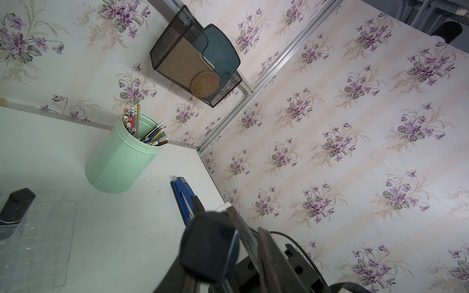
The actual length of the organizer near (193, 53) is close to 27 cm.
